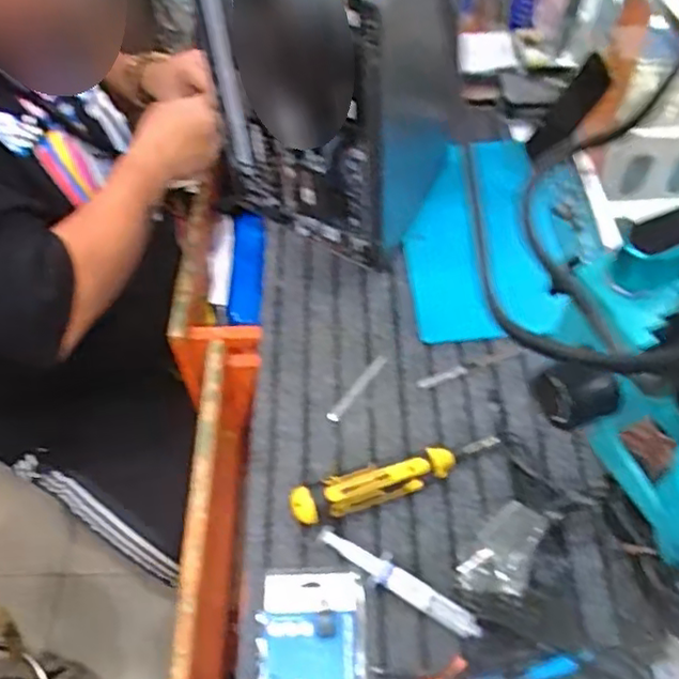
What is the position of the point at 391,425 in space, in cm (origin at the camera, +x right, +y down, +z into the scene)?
(5.6, 9.1, 71.9)

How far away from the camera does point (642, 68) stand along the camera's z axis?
1.019 metres

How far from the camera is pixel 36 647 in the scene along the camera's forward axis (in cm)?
135.1

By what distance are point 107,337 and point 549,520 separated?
0.703 meters

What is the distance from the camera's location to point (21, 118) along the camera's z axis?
77.4cm

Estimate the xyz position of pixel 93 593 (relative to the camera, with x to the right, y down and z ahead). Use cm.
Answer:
(-50.9, 52.7, 140.4)

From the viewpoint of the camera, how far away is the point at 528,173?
3.297 feet

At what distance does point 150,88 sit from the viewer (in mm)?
1053

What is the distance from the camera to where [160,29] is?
7.448 ft

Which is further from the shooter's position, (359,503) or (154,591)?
(154,591)

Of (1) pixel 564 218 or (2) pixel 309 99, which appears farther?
(1) pixel 564 218

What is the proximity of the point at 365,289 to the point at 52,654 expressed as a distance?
102.5 centimetres

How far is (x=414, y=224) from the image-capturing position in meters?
0.913

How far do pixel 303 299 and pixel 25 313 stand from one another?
0.319 m

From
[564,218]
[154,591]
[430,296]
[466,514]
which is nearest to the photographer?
[466,514]

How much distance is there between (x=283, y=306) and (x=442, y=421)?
9.97 inches

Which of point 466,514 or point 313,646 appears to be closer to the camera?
point 313,646

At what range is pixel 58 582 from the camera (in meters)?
1.424

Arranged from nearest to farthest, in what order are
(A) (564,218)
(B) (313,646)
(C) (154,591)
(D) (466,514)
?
(B) (313,646) < (D) (466,514) < (A) (564,218) < (C) (154,591)

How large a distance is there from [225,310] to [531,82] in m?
0.599

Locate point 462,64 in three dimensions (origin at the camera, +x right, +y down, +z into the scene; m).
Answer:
(0.212, -0.472, 1.149)

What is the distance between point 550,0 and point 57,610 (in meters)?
1.478

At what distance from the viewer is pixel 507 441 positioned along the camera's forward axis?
694 mm
